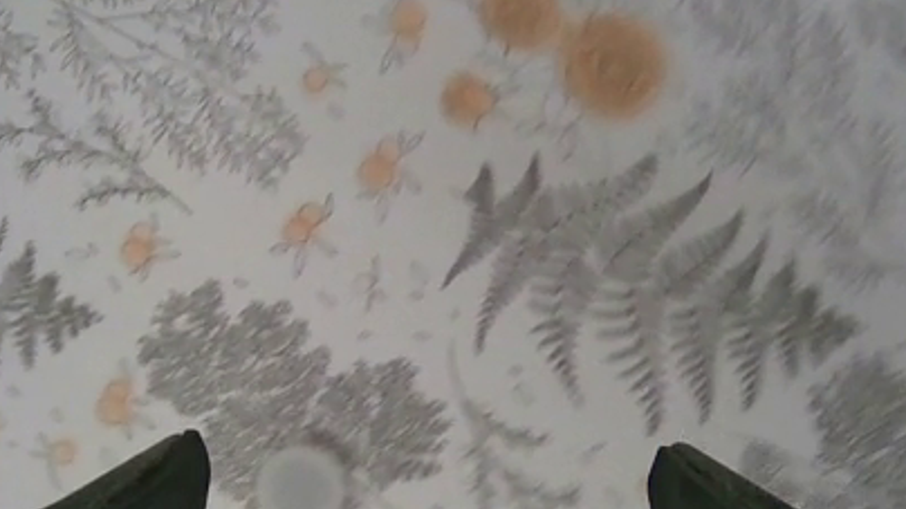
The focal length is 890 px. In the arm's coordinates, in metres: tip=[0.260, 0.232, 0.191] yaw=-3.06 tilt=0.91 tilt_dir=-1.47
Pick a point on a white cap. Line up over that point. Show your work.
White cap: at (301, 487)
Spot straight below the gripper: (445, 414)
Offset right in the picture ≈ -0.053 m
Offset up in the picture ≈ -0.028 m
Picture right, in the arm's axes = (cos(yaw), sin(yaw)) = (cos(-3.06), sin(-3.06)) = (-0.997, -0.082)
Picture up, in the arm's axes = (-sin(yaw), cos(yaw)) = (0.082, -0.997)
Move = offset right * picture right + offset up * picture up = -0.053 * (-0.997, -0.082) + (-0.028) * (0.082, -0.997) = (0.051, 0.032) m
Goal = tip + move = (0.260, 0.232) + (0.051, 0.032) = (0.311, 0.264) m
Distance to move = sqrt(0.051^2 + 0.032^2) = 0.060 m
Lined up before moving (within 0.02 m)? 0.060 >= 0.02, so no
